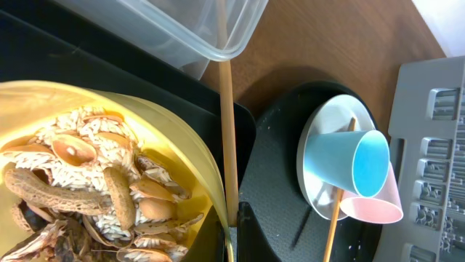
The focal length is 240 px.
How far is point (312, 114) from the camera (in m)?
0.325
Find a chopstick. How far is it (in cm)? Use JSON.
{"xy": [338, 204], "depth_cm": 34.7}
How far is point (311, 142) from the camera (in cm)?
30.8
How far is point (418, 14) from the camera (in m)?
0.542
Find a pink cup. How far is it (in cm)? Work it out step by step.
Pixel: (376, 209)
Opposite edges: (340, 205), (397, 191)
Span in pixels = √((397 - 340)² + (205 - 191)²) = 59 px
Real span ≈ 8.3 cm
Depth = focal length × real span / span in pixels = 240 × 8.3 / 59 = 33.8 cm
